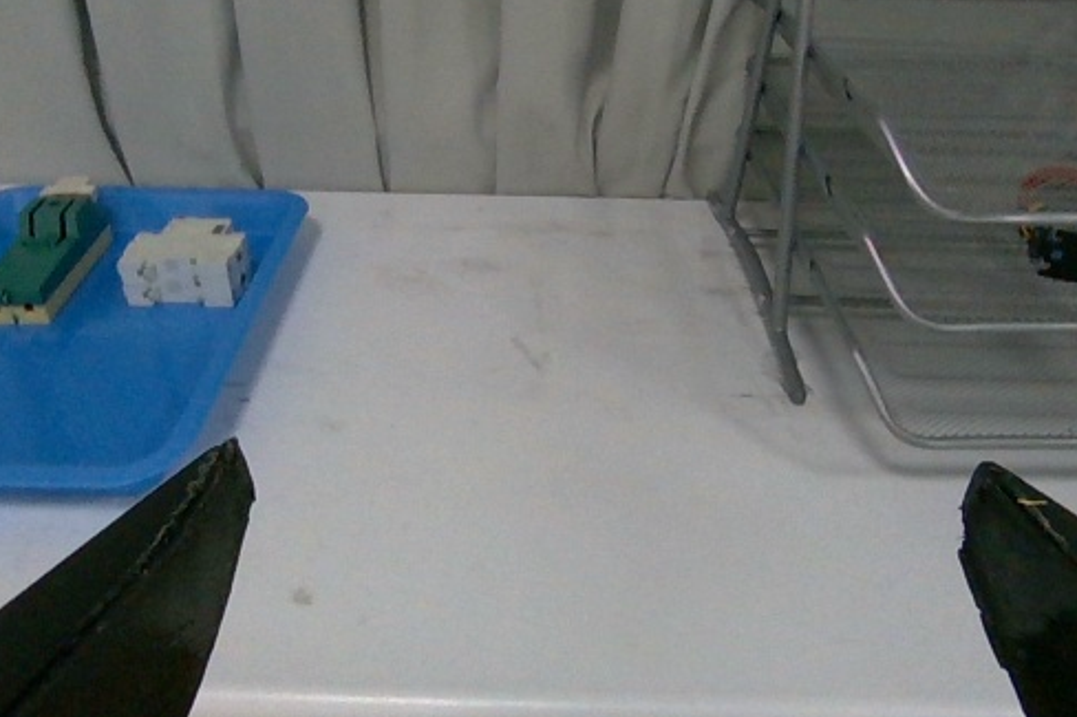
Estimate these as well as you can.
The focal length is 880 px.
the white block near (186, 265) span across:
86 mm
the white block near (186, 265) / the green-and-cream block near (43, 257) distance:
105 mm
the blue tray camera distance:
546 mm
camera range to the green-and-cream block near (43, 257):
600 mm
